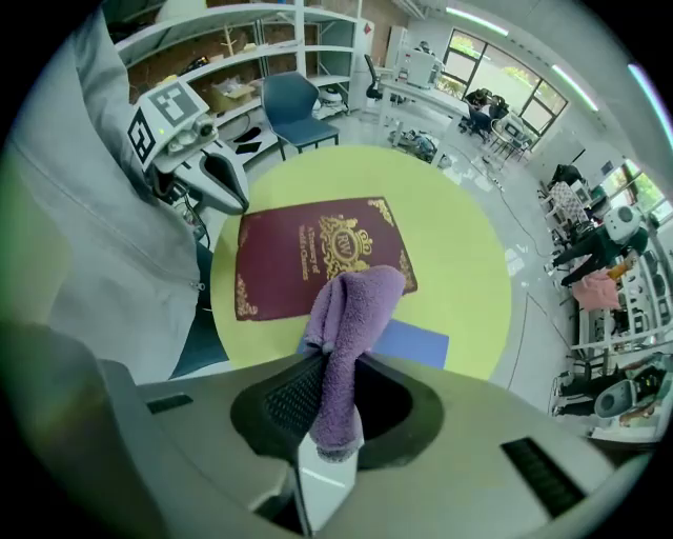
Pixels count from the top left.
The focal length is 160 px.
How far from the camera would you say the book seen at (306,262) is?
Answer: Roughly 0.190 m.
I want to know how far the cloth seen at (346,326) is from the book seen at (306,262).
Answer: approx 0.113 m
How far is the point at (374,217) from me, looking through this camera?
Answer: Its depth is about 0.216 m.
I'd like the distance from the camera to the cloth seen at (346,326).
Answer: Close to 0.097 m.
